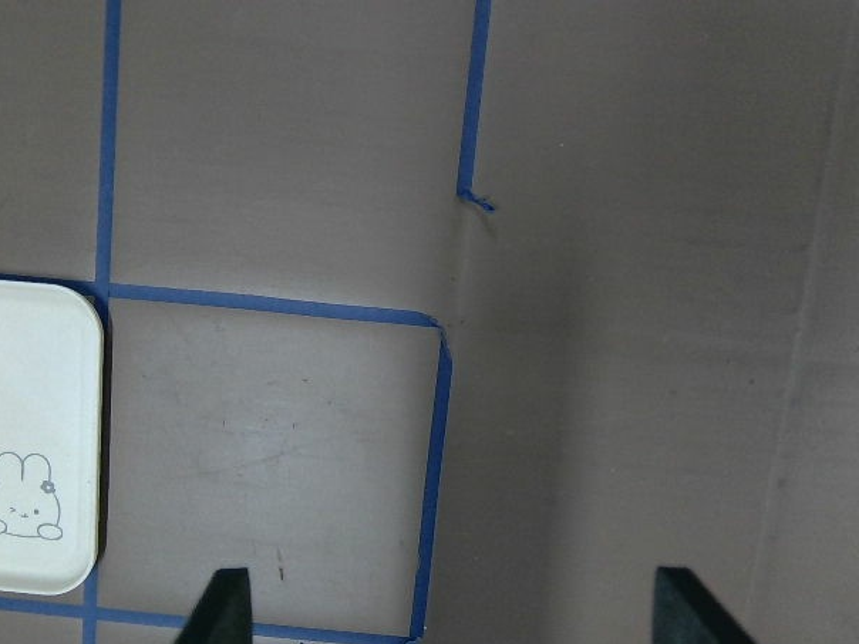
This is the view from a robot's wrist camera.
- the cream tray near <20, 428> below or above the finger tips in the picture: above
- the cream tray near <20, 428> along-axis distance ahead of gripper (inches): 12
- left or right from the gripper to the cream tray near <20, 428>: left
